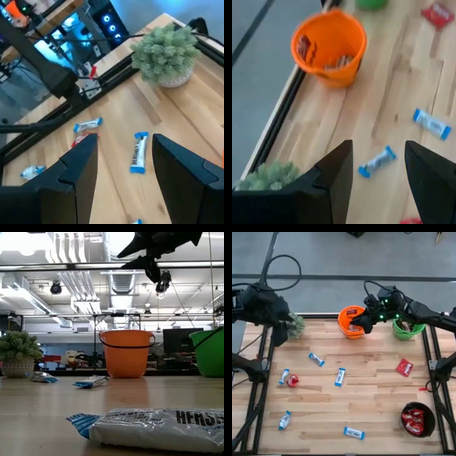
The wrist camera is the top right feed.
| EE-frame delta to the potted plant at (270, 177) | left by 175 mm; down by 176 mm; forward by 203 mm |
